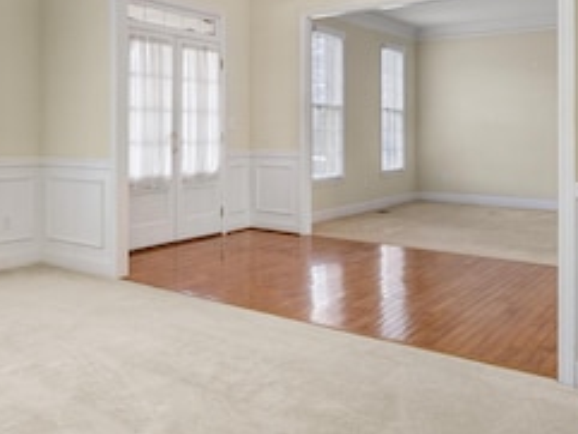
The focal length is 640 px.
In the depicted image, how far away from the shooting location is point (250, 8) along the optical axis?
7757mm

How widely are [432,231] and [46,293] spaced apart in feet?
16.4

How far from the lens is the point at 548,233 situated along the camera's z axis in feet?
27.0

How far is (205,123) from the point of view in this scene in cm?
718

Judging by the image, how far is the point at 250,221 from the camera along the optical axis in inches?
314

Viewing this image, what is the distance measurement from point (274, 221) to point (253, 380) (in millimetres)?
4679

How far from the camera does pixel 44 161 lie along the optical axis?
5.39 metres

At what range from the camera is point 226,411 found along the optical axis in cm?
287

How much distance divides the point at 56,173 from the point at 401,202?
658 cm

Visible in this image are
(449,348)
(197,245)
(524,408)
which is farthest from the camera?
(197,245)

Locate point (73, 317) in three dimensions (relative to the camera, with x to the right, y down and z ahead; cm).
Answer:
(-139, 65, 397)

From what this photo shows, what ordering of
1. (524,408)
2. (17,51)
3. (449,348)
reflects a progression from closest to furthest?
(524,408) → (449,348) → (17,51)

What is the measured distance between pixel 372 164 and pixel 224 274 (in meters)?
4.99

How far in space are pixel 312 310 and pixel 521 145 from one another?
23.0 feet

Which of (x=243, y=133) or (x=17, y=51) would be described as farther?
(x=243, y=133)

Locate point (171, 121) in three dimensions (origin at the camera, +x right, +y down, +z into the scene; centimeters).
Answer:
(-127, -102, 669)

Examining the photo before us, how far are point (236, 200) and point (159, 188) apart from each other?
1.36m

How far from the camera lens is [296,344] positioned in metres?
3.84

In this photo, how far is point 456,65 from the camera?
1093cm

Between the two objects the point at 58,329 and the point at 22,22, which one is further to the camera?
the point at 22,22

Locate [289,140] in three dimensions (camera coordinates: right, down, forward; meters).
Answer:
(-0.07, -0.91, 7.68)

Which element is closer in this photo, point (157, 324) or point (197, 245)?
point (157, 324)

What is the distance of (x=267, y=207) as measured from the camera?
7.87 m
